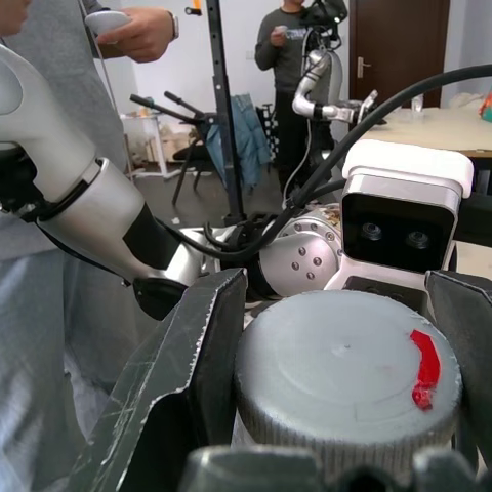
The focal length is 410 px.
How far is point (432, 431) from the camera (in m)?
0.068
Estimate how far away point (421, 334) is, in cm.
8.5
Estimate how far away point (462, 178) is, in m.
0.147
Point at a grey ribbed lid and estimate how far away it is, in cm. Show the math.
Location: (342, 378)
Edges: (234, 381), (461, 387)
Size in pixels = √((461 − 234)² + (387 − 381)²) = 227 px
Physical size ≈ 4.2 cm
Distance = focal length × physical size / size in pixels = 410 × 4.2 / 227 = 7.6 cm
